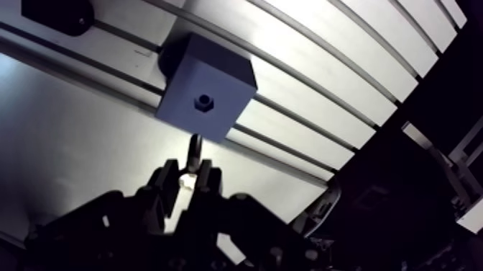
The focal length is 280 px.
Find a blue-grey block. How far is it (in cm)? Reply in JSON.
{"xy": [208, 73], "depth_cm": 23.8}
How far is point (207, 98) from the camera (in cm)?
26.6
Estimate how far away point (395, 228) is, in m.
2.437
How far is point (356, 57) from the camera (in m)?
0.306
